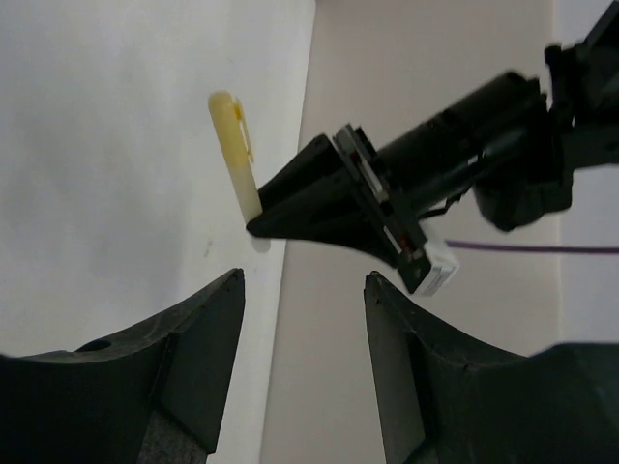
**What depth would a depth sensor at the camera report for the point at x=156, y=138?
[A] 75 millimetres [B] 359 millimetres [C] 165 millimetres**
B

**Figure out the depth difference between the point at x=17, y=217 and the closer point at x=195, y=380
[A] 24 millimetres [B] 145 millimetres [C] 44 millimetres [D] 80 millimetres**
B

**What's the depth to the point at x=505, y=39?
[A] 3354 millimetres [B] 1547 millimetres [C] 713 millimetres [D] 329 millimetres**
C

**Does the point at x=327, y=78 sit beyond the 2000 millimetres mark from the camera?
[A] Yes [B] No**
B

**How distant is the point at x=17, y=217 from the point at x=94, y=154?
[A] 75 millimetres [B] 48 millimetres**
A

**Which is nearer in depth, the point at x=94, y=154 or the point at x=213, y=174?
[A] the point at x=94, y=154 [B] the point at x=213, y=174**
A

